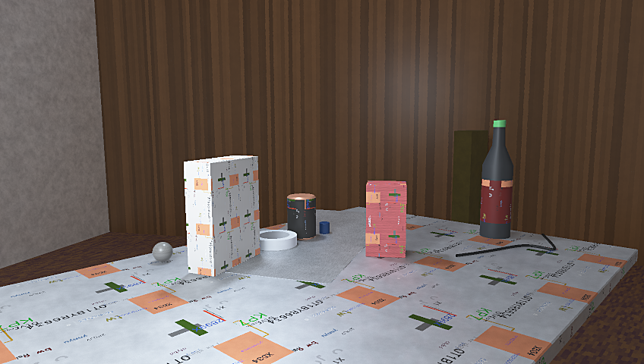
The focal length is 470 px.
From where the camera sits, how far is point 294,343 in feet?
2.122

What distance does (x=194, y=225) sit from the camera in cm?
92.4

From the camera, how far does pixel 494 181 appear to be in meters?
1.189

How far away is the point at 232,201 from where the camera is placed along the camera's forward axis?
3.163 feet

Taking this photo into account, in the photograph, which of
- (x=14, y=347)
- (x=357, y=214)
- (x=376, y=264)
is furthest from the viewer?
(x=357, y=214)

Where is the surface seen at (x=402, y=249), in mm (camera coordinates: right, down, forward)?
(179, 149, 1040)

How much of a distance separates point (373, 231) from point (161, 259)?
463mm

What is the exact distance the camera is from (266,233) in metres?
1.186

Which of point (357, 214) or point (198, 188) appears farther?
point (357, 214)

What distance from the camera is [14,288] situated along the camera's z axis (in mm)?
866

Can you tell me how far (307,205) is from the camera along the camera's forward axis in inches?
46.63

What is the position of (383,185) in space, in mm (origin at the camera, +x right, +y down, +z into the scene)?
(135, 7, 1028)

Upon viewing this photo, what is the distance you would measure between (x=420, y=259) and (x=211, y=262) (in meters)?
0.445

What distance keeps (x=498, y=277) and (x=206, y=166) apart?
1.974ft

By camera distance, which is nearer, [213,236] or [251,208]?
[213,236]

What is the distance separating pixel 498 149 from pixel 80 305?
98.6 cm

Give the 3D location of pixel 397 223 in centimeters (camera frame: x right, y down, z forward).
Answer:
(16.6, 9.1, 103.5)

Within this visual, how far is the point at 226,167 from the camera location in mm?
941

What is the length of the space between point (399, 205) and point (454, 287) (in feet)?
0.766

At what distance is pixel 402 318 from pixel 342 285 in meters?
0.169

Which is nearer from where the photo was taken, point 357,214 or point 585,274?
point 585,274

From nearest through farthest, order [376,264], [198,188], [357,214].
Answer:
[198,188] < [376,264] < [357,214]

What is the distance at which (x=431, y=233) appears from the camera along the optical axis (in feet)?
4.134
